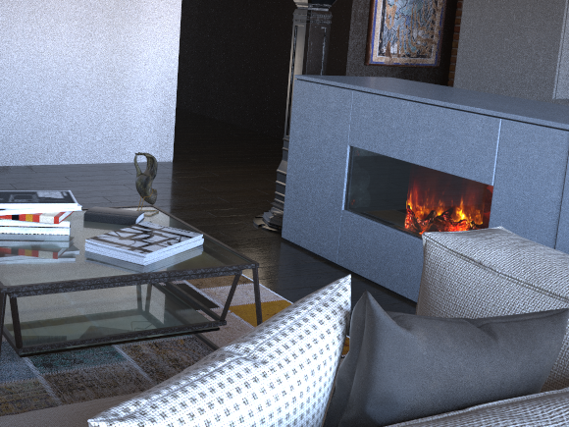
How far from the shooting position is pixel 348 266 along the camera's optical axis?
397cm

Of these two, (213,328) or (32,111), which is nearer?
(213,328)

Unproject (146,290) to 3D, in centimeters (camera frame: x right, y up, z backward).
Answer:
(-46, -26, -290)

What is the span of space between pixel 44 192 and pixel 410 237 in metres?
1.53

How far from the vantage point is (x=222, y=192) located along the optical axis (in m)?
5.44

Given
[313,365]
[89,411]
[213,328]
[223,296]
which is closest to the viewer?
[313,365]

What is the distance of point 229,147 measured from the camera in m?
7.20

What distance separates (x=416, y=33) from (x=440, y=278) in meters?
5.56

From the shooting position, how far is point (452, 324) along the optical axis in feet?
4.14

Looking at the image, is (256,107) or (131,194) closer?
(131,194)

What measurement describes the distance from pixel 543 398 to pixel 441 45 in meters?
6.58

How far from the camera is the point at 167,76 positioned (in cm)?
619

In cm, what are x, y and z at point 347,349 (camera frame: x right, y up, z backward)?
(22, -47, -305)

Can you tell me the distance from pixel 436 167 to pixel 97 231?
1.40 metres

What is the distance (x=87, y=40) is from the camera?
5816 mm

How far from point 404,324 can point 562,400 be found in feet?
0.78

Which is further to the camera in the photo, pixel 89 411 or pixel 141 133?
pixel 141 133

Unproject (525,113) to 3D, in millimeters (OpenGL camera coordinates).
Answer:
(869, 363, -3177)

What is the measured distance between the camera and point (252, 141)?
7621 millimetres

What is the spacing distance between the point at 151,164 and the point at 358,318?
1.93 metres

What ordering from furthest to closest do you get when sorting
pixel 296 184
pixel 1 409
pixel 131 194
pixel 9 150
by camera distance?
pixel 9 150
pixel 131 194
pixel 296 184
pixel 1 409

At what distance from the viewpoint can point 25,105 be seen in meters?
5.69

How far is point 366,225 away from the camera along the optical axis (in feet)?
12.6
